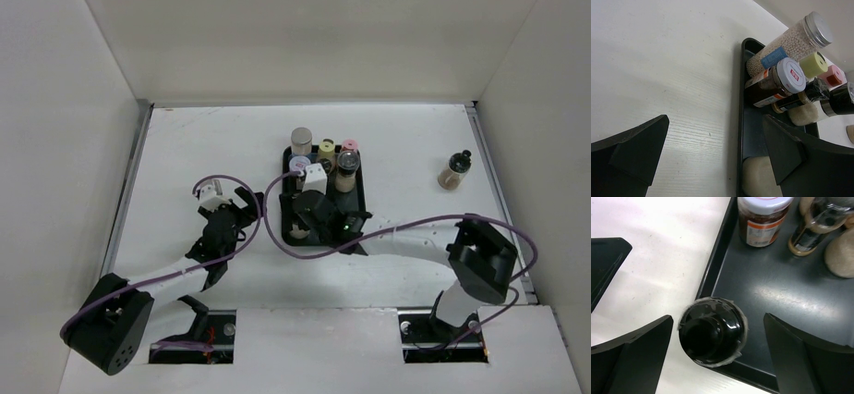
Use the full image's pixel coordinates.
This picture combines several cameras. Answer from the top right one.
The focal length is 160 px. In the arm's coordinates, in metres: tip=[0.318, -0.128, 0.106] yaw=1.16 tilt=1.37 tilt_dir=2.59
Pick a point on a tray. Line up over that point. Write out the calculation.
Tray: pixel (740, 123)
Where the gripper would land: (677, 137)
Error right in the picture ~ 0.093 m
Error up in the picture ~ 0.029 m
Picture right, in the arm's axes = (cos(yaw), sin(yaw)) = (cos(1.16), sin(1.16)) = (0.399, 0.917)
Picture up, in the arm's axes = (-sin(yaw), cos(yaw)) = (-0.917, 0.399)
Move = error right * picture right + error up * picture up = 0.093 * (0.399, 0.917) + 0.029 * (-0.917, 0.399) = (0.011, 0.097) m
Target = tip + move = (0.318, -0.128) + (0.011, 0.097) = (0.329, -0.031) m
Distance to move = sqrt(0.011**2 + 0.097**2) = 0.098 m
Lined up already (within 0.02 m)? 0.098 >= 0.02, so no
